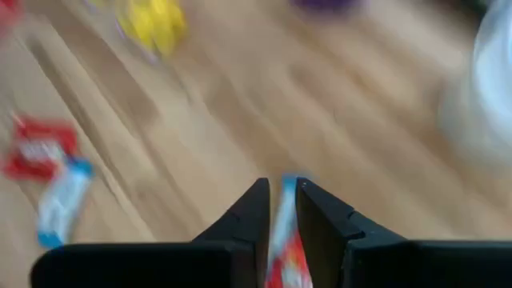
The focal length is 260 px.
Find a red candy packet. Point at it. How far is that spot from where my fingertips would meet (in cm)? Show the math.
Where the fingertips would meet: pixel (286, 188), depth: about 10.9 cm
Red candy packet: pixel (45, 138), depth: about 30.7 cm
Ahead = object depth - fingertip depth = 30.7 - 10.9 = 19.8 cm
Right of the fingertips: about -26.9 cm
Down from the fingertips: about -2.5 cm
Straight-line distance = sqrt(ahead^2 + right^2 + down^2) = sqrt(19.8^2 + (-26.9)^2 + (-2.5)^2) = 33.5 cm
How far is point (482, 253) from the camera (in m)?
0.035
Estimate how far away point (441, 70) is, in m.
0.272
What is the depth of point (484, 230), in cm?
23.4
